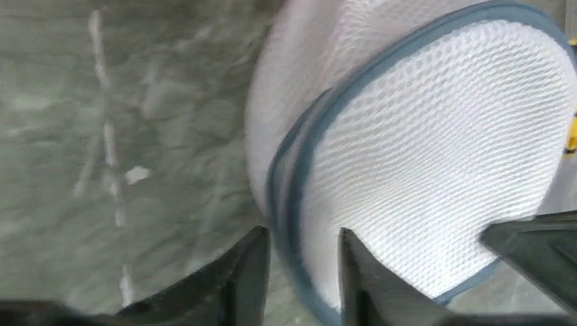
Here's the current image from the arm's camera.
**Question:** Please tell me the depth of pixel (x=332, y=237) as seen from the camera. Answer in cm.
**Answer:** 16.4 cm.

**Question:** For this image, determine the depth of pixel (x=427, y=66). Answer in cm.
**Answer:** 15.6 cm.

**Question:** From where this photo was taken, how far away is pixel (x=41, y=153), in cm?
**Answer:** 15.1 cm.

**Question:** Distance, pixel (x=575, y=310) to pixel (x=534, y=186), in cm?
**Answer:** 7.0 cm.

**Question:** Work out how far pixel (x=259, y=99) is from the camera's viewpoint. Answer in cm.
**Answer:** 17.9 cm.

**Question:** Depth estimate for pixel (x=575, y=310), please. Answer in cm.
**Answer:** 19.8 cm.

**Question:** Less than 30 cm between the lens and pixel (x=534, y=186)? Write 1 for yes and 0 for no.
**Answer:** 1

